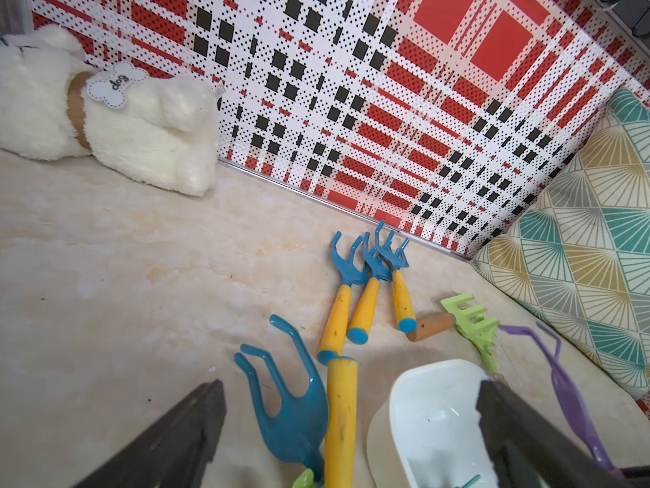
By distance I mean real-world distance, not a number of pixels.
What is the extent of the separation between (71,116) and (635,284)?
2.719 ft

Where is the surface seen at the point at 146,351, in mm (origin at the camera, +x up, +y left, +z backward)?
(-84, 148, -244)

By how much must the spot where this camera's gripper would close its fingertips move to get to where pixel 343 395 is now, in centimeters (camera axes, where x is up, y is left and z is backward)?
(-6.0, -0.7, -11.7)

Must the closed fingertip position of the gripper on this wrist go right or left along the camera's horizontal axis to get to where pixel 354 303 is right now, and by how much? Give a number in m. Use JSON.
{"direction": "right", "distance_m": 0.033}

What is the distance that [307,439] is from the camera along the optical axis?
0.693 feet

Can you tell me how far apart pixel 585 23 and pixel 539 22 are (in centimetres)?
7.4

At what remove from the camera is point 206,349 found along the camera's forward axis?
0.263 meters

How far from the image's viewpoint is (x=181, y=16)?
0.407 metres

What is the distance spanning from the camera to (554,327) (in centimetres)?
55.3

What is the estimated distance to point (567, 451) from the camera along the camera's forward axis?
59mm

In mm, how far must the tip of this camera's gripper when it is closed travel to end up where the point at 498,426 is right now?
47

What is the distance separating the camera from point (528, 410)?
74 mm

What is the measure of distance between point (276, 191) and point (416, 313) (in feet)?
0.996

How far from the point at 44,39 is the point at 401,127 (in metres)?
0.480

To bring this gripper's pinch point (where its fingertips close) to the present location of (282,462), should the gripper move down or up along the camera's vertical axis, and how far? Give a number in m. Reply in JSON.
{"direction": "down", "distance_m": 0.114}

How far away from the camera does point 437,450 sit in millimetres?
275

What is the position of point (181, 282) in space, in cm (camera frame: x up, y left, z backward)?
(-3.7, 14.7, -30.0)

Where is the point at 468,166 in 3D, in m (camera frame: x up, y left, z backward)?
(0.151, -0.302, -0.548)

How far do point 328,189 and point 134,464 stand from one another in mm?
544

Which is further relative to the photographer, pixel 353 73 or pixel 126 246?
pixel 353 73

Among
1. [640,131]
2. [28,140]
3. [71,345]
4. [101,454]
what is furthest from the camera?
[640,131]

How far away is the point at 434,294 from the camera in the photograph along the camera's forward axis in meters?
0.473

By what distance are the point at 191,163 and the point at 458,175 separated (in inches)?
19.62

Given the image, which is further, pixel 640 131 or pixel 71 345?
pixel 640 131

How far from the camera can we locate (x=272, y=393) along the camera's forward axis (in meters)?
0.259

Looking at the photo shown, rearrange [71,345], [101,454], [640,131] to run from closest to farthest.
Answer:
1. [101,454]
2. [71,345]
3. [640,131]

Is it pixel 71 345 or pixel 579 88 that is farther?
pixel 579 88
